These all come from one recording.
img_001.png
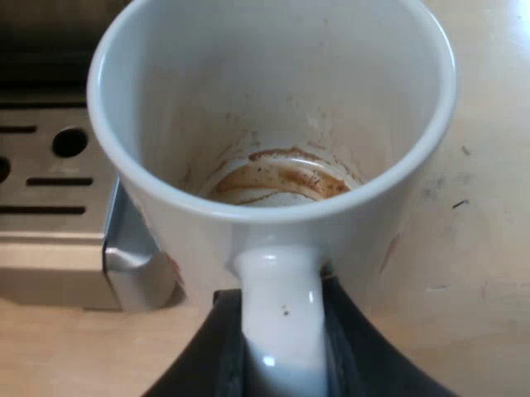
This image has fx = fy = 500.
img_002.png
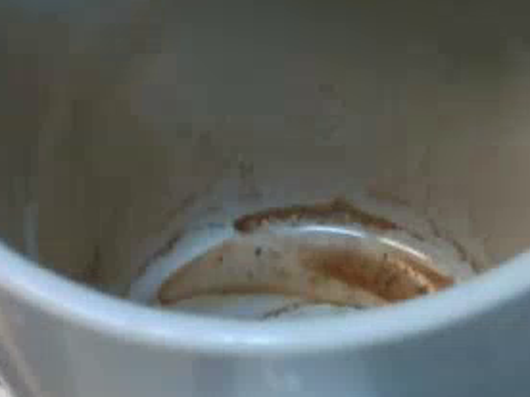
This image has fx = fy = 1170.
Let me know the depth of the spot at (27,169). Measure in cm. 15.6 centimetres
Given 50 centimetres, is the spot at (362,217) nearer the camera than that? Yep
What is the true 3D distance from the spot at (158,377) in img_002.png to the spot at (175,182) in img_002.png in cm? 8.4 centimetres
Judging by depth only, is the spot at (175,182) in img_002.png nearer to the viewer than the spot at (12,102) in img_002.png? Nope
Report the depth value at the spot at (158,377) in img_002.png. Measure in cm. 10.4 centimetres
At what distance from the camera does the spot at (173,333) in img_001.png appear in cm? 27.2 centimetres
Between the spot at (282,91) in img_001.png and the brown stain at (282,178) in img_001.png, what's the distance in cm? 3.6 centimetres
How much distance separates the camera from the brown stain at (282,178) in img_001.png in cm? 19.4 centimetres
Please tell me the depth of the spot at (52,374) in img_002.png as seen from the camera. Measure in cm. 11.5 centimetres
